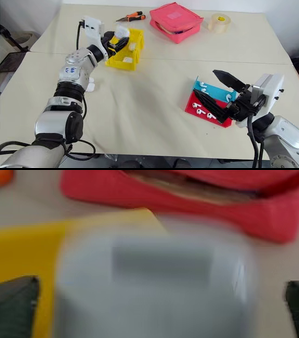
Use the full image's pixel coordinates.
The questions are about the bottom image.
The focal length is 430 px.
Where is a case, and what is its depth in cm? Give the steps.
Position in the image: (151, 306)
Edge pixels: (54, 312), (255, 318)
Span in pixels = √((255 − 54)² + (318 − 312)²) = 201 px
True span ≈ 4.5 cm
Distance = focal length × true span / span in pixels = 430 × 4.5 / 201 = 9.6 cm
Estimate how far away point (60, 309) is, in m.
0.096
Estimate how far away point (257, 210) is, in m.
0.369
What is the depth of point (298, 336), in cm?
9.3
